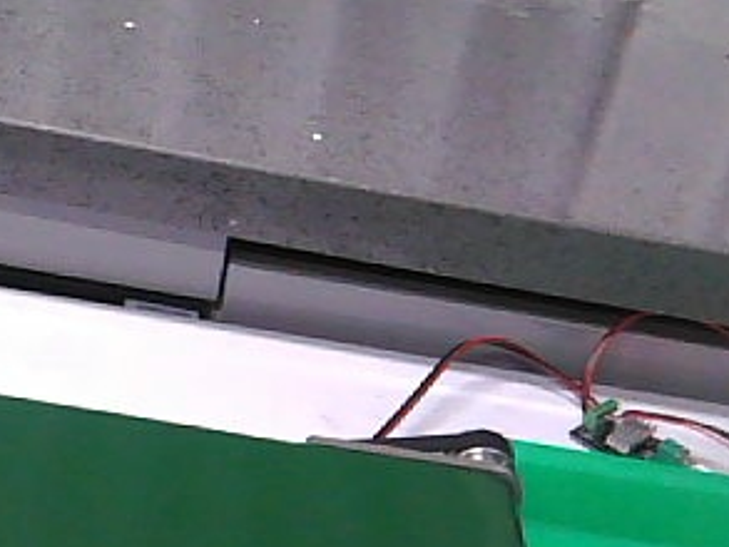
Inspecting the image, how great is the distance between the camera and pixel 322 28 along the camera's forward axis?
0.78 meters

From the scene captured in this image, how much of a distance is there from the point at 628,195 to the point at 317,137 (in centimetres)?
16.0

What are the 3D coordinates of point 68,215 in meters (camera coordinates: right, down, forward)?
(-0.147, -0.029, 0.601)

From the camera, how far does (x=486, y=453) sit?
45.5 centimetres

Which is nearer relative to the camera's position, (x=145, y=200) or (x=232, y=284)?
(x=145, y=200)

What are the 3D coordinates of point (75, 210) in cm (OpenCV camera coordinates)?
(-14.2, -3.1, 59.8)

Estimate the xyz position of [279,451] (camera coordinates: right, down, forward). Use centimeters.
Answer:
(-3.0, 6.3, 43.0)

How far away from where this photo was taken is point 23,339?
578 millimetres

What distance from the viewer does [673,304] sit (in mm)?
615

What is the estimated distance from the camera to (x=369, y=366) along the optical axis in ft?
2.04

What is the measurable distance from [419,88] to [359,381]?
0.647 ft

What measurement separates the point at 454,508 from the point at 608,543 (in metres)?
0.14

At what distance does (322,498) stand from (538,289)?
0.760 ft

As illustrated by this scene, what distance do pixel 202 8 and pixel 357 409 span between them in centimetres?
30.7

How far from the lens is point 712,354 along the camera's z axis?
0.65 metres

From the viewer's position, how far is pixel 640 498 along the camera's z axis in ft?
1.73

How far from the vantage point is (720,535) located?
53.4 cm

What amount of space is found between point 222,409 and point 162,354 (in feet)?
0.16

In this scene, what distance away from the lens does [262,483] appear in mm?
412

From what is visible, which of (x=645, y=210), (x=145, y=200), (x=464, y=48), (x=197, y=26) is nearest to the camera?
(x=145, y=200)

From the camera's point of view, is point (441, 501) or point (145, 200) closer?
point (441, 501)

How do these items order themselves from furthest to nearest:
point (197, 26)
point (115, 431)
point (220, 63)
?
point (197, 26), point (220, 63), point (115, 431)
